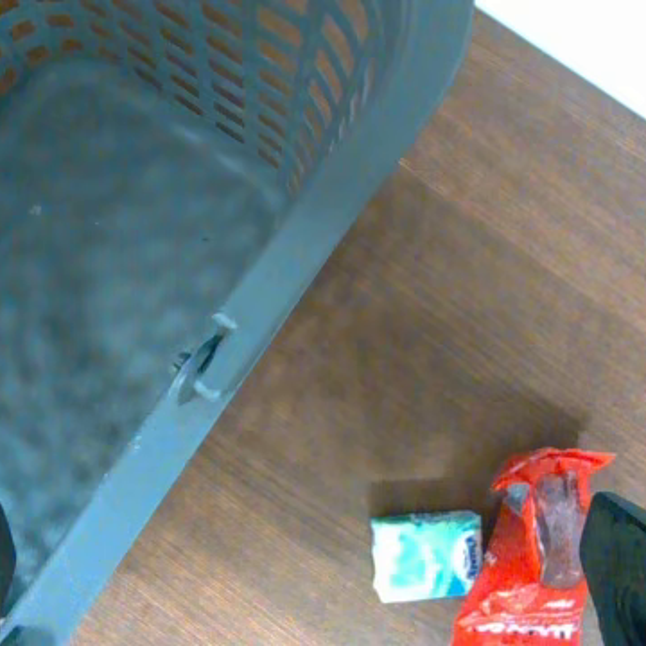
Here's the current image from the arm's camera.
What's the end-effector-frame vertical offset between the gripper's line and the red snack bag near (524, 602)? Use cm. down by 24.8 cm
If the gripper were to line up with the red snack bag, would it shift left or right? right
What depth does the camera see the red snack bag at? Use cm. roughly 36.7 cm
